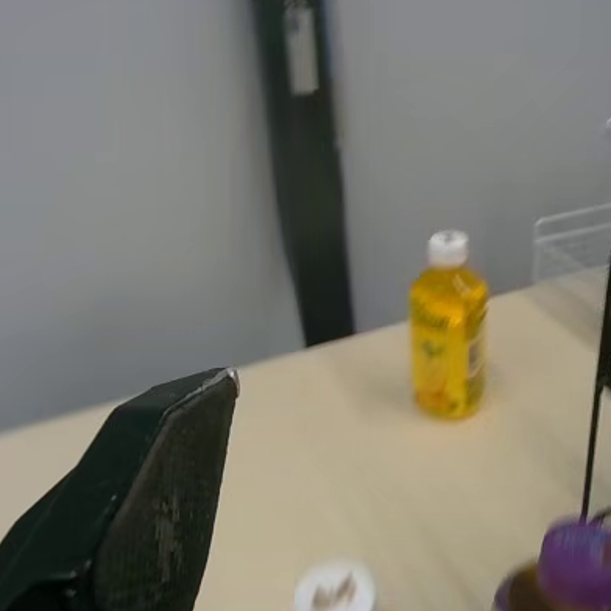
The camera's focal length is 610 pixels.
* **lens-to-yellow bottle located at (448,296) distance (millimeters):** 468
* **the yellow bottle located at (448,296) grasp width (millimeters):** 58
* **the yellow bottle located at (448,296) estimated length (millimeters):** 154
